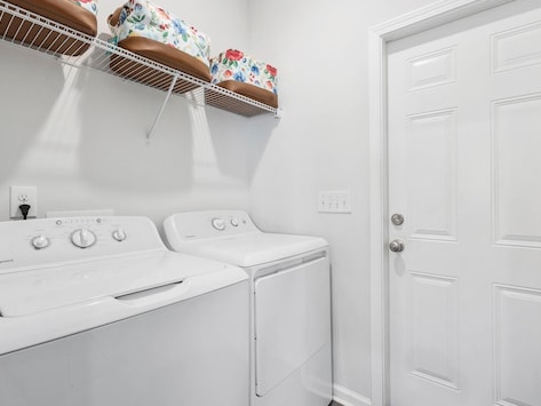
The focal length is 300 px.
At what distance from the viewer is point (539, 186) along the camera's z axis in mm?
1190

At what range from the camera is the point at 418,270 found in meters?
1.48

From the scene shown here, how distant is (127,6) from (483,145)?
159cm

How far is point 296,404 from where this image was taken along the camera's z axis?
137cm

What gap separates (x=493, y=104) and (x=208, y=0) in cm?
167

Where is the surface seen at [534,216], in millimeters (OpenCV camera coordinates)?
(1066, 55, 1202)

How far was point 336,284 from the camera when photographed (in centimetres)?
170

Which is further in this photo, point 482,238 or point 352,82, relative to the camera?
point 352,82

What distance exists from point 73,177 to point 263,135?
113cm

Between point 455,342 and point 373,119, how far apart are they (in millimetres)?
1128

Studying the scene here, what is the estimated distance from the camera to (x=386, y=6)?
4.94 ft

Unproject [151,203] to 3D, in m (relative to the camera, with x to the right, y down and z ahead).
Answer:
(-0.62, 0.00, 1.58)

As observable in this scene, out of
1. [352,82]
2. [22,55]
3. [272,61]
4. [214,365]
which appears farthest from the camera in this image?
[272,61]

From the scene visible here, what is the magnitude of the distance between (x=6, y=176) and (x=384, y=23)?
1.79 metres

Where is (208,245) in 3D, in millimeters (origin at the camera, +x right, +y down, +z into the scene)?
(-286, 197, 1409)

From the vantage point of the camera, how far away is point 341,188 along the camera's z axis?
1675 mm

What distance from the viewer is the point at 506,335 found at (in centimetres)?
126

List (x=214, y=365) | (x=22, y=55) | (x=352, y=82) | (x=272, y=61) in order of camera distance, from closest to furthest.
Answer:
(x=214, y=365) → (x=22, y=55) → (x=352, y=82) → (x=272, y=61)

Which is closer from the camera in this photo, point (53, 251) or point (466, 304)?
point (53, 251)

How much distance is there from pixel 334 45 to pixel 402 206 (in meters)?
0.98

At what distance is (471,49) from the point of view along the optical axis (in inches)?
52.2

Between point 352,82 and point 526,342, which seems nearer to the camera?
point 526,342

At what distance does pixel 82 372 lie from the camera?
2.19 ft
